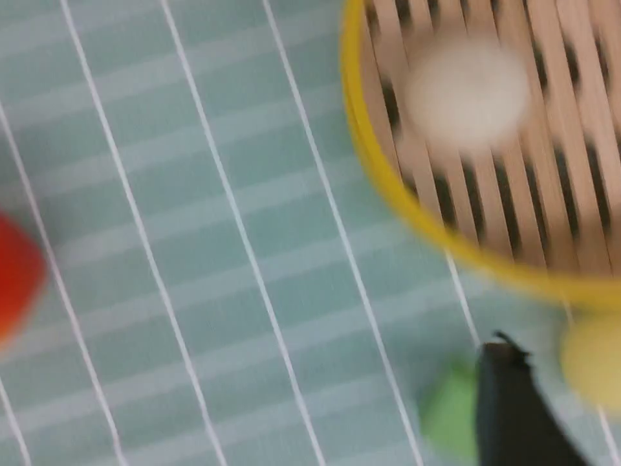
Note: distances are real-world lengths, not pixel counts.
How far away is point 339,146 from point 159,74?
3.76 inches

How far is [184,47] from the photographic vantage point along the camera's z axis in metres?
0.295

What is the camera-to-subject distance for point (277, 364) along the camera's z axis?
0.298 m

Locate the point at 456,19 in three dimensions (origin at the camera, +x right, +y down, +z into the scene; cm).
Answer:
(6.5, -9.6, 25.9)

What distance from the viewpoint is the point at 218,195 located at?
0.296 metres

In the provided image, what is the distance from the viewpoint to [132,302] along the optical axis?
30.3 centimetres

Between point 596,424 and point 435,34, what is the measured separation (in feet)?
0.676

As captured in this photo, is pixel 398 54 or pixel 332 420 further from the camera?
pixel 332 420

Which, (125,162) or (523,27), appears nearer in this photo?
(523,27)

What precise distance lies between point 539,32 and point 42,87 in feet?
0.785

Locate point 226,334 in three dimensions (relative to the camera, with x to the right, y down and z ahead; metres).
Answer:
(-0.043, 0.052, 0.299)

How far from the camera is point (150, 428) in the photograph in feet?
1.003

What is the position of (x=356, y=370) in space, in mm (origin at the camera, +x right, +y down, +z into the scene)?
(23, 70, 294)

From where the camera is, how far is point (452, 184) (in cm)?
26.6

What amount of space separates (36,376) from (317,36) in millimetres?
223

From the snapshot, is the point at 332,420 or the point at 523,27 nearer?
the point at 523,27

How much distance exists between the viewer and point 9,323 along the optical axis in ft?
0.882

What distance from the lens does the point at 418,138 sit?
261 mm

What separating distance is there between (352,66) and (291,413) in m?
0.173

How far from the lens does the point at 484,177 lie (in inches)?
10.37

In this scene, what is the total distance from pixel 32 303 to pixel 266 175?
123 millimetres
